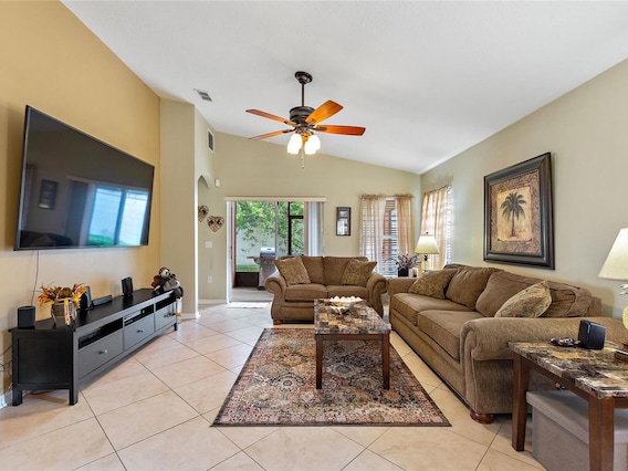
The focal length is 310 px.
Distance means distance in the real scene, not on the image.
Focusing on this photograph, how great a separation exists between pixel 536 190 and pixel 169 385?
12.5 feet

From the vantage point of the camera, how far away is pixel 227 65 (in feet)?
10.9

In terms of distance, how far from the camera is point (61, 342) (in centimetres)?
232

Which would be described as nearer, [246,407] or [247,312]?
[246,407]

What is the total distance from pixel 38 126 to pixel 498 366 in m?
3.82

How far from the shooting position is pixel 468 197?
4274mm

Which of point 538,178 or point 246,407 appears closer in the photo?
point 246,407

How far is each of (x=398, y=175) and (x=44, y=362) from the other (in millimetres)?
5631

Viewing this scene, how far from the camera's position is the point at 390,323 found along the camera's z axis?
4359 mm

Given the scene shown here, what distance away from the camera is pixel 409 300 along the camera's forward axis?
3.67 metres

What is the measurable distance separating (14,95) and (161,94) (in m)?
2.40

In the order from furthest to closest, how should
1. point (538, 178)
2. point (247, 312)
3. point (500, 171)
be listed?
point (247, 312) → point (500, 171) → point (538, 178)

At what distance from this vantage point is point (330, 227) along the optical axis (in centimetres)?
597

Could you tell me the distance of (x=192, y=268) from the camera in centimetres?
475

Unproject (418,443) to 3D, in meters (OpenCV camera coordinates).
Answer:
(0.64, 1.27, 1.88)

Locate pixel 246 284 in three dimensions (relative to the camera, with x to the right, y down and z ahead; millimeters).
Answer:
(-1683, 1221, 7602)

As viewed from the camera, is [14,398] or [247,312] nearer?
[14,398]

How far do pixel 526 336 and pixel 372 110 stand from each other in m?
2.78

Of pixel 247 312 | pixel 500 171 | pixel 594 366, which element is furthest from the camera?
pixel 247 312

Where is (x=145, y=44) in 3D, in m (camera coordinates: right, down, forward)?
(-1.78, -2.01, 3.23)

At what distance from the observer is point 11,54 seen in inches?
93.7

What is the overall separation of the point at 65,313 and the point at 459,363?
3.09 meters

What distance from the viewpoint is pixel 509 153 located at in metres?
3.43
